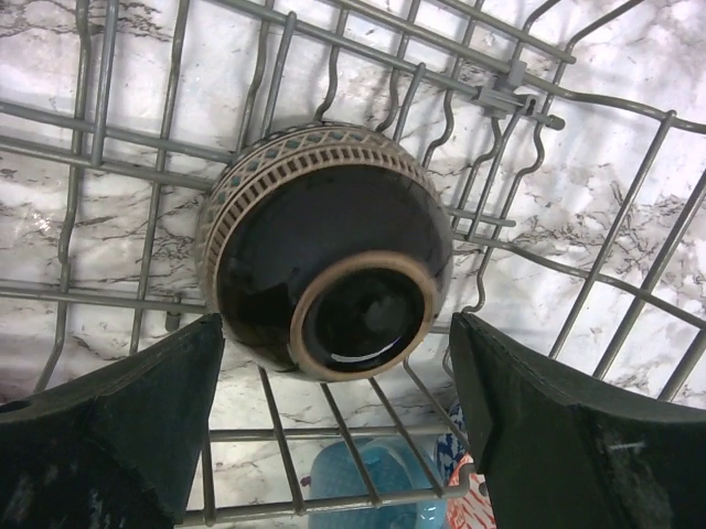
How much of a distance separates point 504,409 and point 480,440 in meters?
0.025

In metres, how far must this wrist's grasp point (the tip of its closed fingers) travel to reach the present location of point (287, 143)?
0.066

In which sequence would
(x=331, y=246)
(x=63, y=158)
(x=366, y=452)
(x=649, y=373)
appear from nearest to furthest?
(x=331, y=246), (x=63, y=158), (x=366, y=452), (x=649, y=373)

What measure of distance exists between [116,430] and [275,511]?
8.2cm

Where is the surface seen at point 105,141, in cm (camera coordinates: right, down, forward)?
(-9.7, -4.9, 16.5)

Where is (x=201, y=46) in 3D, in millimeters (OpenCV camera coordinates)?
(-59, -84, 163)

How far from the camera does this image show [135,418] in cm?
8.9

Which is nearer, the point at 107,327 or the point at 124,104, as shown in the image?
the point at 124,104

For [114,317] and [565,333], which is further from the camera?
[565,333]

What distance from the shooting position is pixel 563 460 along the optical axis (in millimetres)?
71

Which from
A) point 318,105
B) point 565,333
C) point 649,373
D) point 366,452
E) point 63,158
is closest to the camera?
point 63,158

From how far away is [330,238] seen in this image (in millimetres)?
138

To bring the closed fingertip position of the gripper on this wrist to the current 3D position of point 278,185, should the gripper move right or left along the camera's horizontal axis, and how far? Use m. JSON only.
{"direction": "left", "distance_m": 0.020}

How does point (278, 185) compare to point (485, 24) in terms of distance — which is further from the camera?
point (485, 24)

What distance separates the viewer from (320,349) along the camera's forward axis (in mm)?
149

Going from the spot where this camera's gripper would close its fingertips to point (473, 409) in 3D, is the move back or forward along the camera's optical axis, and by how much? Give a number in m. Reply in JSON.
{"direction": "back", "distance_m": 0.024}

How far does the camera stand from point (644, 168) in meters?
0.232

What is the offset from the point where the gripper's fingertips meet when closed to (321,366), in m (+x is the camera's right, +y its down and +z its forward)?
(-0.006, 0.015, 0.003)

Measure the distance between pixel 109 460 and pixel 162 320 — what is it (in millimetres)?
131

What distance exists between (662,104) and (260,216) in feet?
0.841

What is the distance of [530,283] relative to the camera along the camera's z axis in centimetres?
27.7

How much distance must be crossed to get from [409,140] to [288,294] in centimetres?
10.9

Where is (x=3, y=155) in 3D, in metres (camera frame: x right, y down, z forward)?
(-0.129, -0.041, 0.156)

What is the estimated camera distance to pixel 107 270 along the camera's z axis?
0.604 ft

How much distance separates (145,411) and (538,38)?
0.230 metres

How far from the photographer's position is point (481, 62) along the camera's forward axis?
201mm

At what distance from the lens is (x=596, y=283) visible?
0.986ft
